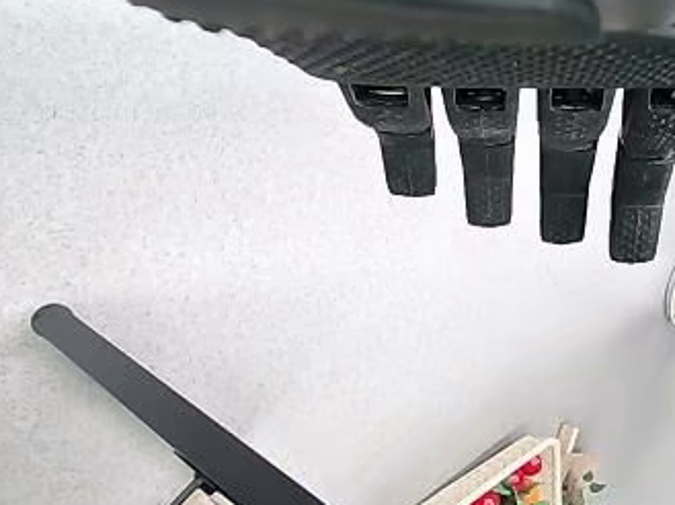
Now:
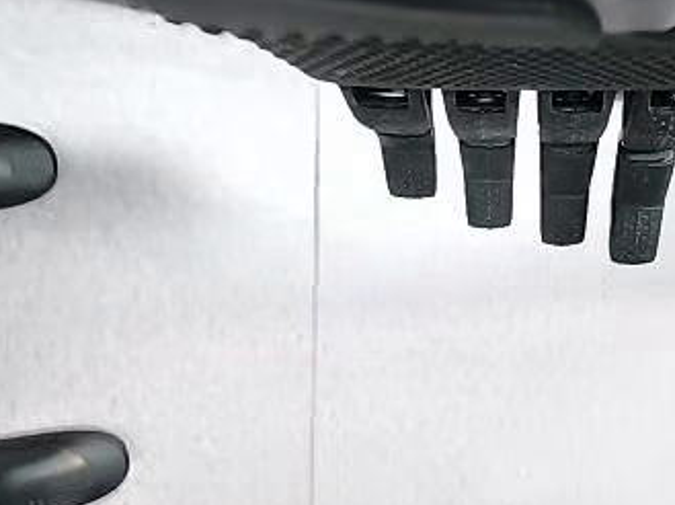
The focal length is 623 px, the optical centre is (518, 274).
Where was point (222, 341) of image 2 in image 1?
out of view
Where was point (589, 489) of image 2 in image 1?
[267, 263]
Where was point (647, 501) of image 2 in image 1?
[341, 274]
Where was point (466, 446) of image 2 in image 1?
[78, 215]
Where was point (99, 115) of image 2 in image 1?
out of view
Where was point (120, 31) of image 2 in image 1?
out of view
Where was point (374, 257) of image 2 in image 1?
out of view
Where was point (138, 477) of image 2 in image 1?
out of view
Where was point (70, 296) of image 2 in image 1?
out of view
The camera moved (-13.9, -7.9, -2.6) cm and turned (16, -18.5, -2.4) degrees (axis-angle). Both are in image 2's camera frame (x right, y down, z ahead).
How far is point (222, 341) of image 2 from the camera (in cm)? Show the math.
Match in image 1: out of view, so can't triangulate
Depth: about 53.4 cm
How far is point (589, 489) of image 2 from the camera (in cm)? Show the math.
Match in image 1: (267, 263)
Lens distortion: small
Corrected for the turn = (267, 263) rotated by (-16, 18.5, 2.4) degrees = (474, 430)
Shift in x = 474 - 589 = -115 px
Pixels from centre = 474 - 518 = -44 px
Depth = (focal length * move right - pixels from centre * move ahead) / shift = (623 * (-13.9) - (-44) * (-2.6)) / (-115) = (-8659.7 - 114.4) / (-115) = -8774.1 / (-115) = 76.3 cm
